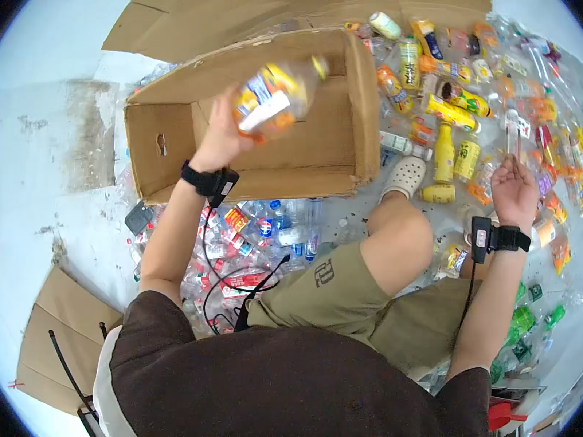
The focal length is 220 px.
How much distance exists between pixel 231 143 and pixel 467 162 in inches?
24.84

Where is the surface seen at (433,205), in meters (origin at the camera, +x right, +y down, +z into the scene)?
(0.458, -0.039, 0.617)

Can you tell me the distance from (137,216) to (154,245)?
0.872m

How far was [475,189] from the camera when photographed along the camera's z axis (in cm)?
46.6

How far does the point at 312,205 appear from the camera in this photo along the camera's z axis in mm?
805

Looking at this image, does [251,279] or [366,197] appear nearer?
[366,197]

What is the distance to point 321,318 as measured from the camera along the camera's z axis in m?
0.344

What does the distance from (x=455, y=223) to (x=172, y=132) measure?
3.319ft

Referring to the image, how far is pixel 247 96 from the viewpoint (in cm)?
32.2

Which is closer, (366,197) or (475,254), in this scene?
(475,254)

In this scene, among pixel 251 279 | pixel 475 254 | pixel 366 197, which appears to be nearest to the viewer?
pixel 475 254

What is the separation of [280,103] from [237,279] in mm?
776

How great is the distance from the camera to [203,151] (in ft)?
0.997

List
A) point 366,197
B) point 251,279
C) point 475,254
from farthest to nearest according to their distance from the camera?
point 251,279
point 366,197
point 475,254

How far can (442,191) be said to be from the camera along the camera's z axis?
558 millimetres

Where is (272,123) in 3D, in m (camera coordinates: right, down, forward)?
(-0.030, -0.151, 0.334)

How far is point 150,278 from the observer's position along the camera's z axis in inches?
10.83

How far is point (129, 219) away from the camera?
3.029ft

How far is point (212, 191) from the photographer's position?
344 millimetres

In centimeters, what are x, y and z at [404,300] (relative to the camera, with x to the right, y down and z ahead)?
(22.7, 16.7, 38.9)

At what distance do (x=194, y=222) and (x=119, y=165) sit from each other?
1.064 metres

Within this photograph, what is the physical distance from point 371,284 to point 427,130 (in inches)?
20.37
